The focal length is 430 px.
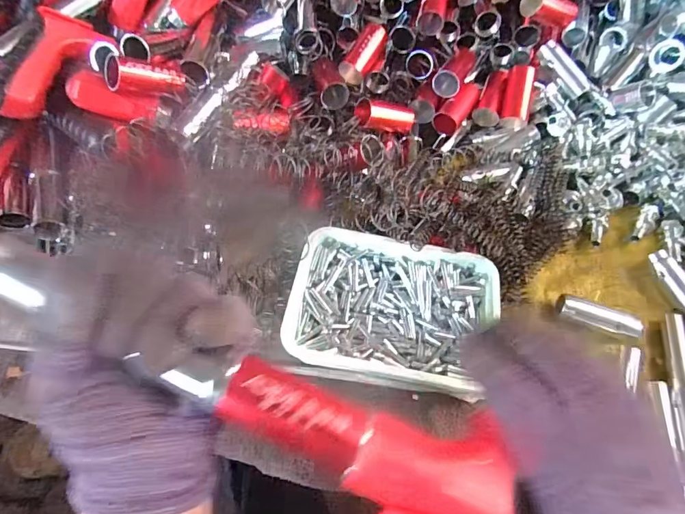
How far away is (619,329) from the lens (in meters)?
0.395

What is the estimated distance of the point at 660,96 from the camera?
471mm

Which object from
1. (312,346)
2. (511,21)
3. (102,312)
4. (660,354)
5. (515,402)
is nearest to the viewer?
(102,312)

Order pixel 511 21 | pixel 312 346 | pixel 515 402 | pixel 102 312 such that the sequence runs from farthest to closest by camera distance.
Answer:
pixel 511 21, pixel 312 346, pixel 515 402, pixel 102 312

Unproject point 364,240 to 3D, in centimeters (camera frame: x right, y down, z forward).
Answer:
(2.0, -1.5, 40.7)

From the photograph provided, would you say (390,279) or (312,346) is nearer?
(312,346)

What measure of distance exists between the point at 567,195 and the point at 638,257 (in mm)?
97

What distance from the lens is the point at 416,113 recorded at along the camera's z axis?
51.3cm

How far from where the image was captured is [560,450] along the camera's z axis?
18.2 cm

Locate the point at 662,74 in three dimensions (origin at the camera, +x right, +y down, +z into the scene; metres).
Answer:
(0.365, -0.208, 0.497)

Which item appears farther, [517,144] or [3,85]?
[517,144]

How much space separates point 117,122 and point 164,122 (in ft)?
0.132

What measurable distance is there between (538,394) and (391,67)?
42.6 cm

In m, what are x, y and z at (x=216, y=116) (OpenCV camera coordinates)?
(-0.122, -0.136, 0.420)

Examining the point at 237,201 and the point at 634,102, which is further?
the point at 634,102

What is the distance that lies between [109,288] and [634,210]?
1.708 feet

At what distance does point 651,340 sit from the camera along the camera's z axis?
1.327ft

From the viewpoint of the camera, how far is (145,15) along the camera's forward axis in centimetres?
48.4

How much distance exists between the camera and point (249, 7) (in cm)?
55.7

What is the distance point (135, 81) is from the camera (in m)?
0.388

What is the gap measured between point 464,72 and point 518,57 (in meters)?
0.088

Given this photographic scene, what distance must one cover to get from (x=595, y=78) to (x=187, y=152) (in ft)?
1.565

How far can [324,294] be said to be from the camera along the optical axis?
1.268 ft
